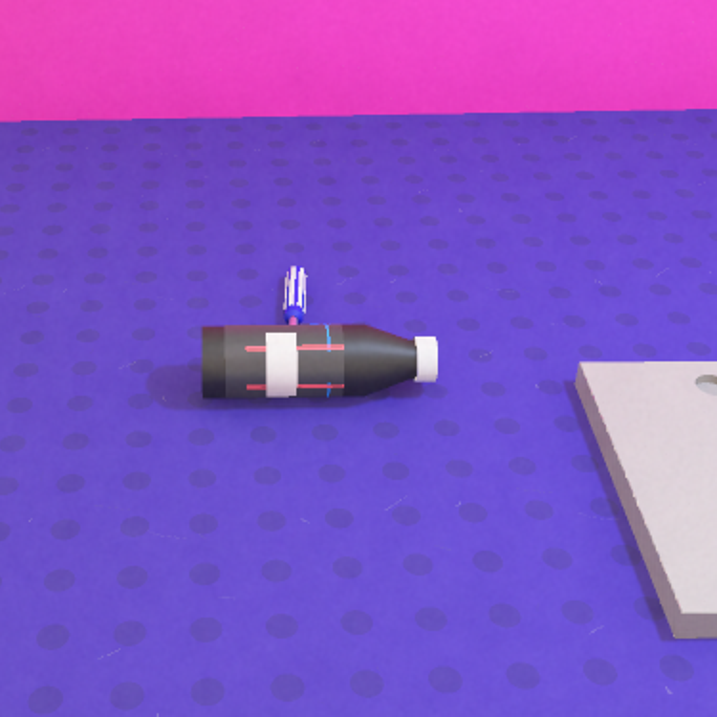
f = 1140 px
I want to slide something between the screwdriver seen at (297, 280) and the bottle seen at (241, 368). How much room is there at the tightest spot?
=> 0.9 centimetres
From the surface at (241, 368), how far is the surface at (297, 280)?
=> 14.7 centimetres
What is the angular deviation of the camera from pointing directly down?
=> 55 deg
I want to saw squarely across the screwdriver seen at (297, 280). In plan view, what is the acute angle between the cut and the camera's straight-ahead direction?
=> 89 deg
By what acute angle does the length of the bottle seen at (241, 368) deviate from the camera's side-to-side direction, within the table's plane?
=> 6 deg
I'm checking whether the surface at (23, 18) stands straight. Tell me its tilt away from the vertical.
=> 0 deg
